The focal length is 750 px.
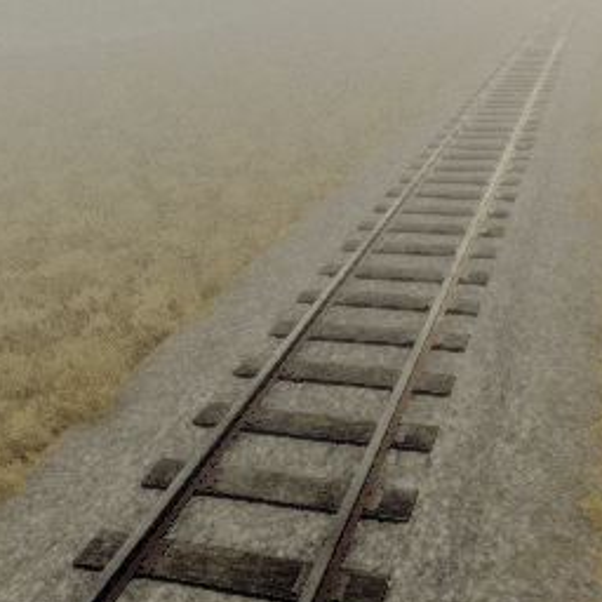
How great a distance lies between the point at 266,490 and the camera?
21.6 ft

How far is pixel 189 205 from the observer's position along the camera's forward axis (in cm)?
1639

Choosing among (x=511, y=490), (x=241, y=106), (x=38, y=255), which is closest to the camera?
(x=511, y=490)

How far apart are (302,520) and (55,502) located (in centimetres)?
244

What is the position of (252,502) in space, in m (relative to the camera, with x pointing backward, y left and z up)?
(-6.53, 0.42, -1.80)

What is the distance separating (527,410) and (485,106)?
17.3 m

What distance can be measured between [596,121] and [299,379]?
15.0 metres

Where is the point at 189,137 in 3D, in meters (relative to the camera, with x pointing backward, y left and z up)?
(-23.06, 3.12, 4.53)

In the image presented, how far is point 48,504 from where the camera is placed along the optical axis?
7.03 m

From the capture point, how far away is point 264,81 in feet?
109

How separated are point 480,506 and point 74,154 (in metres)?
18.8

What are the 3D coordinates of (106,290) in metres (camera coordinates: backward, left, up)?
(-11.87, 2.90, 0.07)

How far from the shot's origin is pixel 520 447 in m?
7.21

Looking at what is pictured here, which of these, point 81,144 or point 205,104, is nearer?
point 81,144

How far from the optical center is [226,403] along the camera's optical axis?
810 cm

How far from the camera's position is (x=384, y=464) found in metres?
6.90

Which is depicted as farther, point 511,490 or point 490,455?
point 490,455

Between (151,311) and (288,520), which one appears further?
(151,311)

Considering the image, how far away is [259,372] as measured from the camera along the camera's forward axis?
8.30m

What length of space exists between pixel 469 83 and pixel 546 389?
23.1 m

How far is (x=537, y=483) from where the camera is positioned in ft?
21.9

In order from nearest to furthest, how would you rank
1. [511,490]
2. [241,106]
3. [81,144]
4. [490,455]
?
[511,490] → [490,455] → [81,144] → [241,106]
